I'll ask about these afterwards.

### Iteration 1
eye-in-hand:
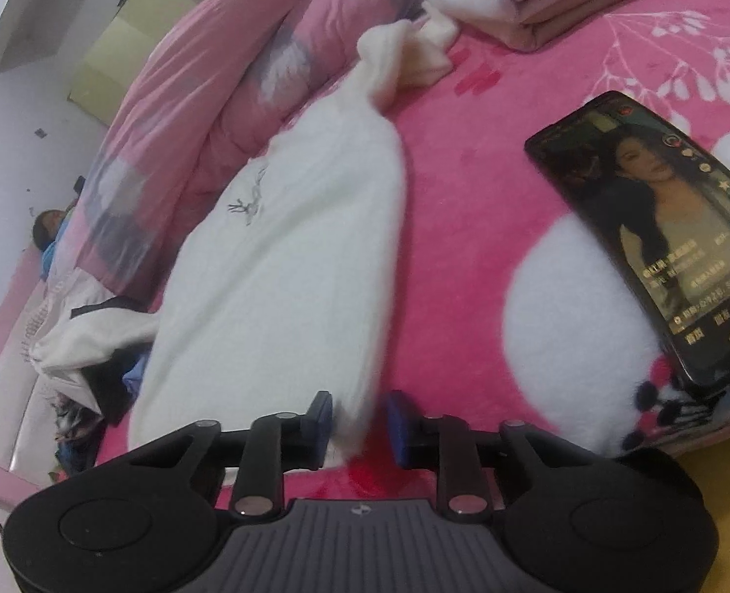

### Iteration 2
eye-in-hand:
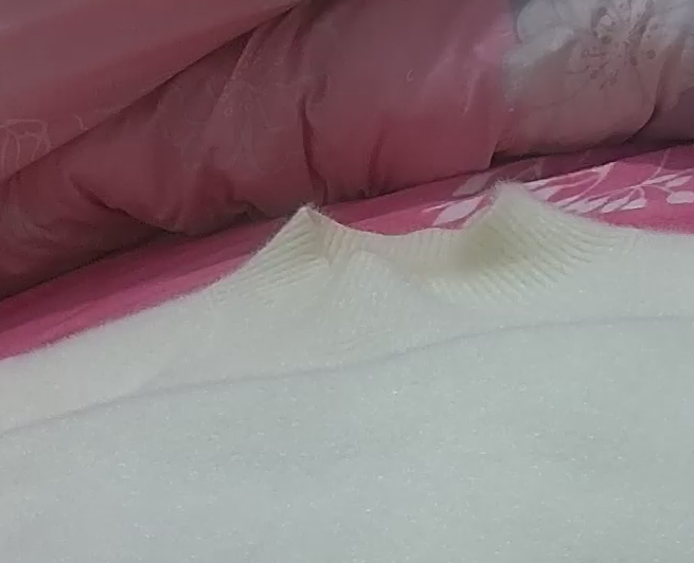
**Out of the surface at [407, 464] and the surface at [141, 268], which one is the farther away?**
surface at [141, 268]

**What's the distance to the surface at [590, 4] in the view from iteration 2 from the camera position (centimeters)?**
39.0

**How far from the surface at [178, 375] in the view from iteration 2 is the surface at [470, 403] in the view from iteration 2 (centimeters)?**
13.3

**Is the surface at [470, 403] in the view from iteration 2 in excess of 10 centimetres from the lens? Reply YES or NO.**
YES

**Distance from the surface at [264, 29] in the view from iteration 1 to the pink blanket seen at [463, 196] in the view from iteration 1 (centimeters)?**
65.1

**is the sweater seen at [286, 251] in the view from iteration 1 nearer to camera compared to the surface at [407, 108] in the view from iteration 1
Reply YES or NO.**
YES

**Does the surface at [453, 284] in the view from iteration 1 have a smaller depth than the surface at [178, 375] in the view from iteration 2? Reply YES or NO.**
YES

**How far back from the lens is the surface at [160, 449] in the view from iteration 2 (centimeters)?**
22.5

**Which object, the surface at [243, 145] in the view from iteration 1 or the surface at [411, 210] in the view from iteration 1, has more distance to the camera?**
surface at [243, 145] in the view from iteration 1

